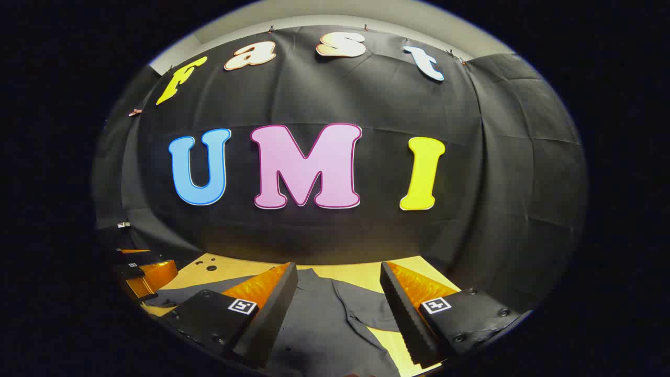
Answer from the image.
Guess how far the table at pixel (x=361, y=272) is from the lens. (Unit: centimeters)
64.0
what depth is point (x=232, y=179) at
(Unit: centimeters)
52.0
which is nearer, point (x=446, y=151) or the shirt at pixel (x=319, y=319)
shirt at pixel (x=319, y=319)
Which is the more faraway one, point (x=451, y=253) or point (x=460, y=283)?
point (x=451, y=253)
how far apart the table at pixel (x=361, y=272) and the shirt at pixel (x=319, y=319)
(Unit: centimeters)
32.3
